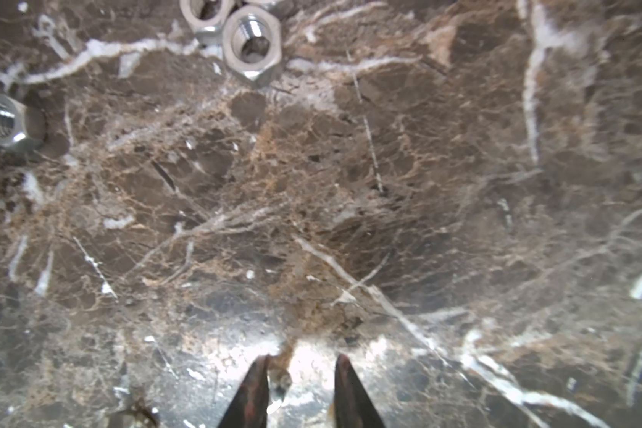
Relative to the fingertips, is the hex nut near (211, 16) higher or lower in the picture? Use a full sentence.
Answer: The hex nut near (211, 16) is higher in the picture.
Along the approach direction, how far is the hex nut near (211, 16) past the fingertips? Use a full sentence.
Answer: Looking down the gripper's axis, the fingertips are behind the hex nut near (211, 16) by 7.6 cm.
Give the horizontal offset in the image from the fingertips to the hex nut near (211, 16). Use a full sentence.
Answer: The left/right gap between the gripper fingers and the hex nut near (211, 16) measures 4.0 cm left.
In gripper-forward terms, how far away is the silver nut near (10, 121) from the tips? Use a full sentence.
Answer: Looking down the gripper's axis, the fingertips are behind the silver nut near (10, 121) by 6.3 cm.
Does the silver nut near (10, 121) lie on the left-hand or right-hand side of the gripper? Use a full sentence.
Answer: To bring the tool in line with the silver nut near (10, 121), nudge it left.
